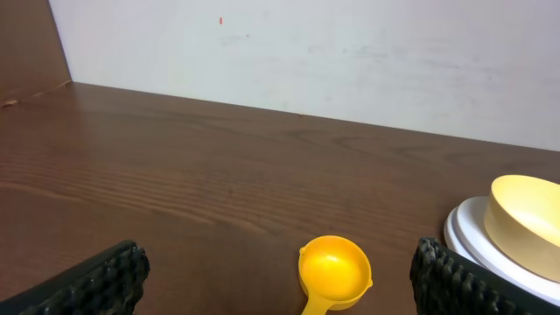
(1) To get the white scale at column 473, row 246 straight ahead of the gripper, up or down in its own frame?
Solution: Down
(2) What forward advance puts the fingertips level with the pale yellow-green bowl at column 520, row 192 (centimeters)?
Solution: 19.7 cm
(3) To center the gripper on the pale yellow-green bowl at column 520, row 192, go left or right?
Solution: Right
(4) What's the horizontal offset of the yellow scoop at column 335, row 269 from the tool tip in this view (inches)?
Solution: Right by 2.0 in
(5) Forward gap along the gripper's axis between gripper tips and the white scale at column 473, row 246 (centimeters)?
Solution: 14.8 cm
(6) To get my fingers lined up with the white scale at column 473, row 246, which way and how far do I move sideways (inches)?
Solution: Right by 7.7 in
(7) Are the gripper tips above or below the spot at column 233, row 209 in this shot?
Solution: Below
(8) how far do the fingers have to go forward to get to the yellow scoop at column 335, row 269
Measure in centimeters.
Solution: 12.9 cm
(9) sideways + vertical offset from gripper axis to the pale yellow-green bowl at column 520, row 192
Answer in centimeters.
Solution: Right by 26.7 cm, down by 10.2 cm
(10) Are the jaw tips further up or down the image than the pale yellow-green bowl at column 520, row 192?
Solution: Down
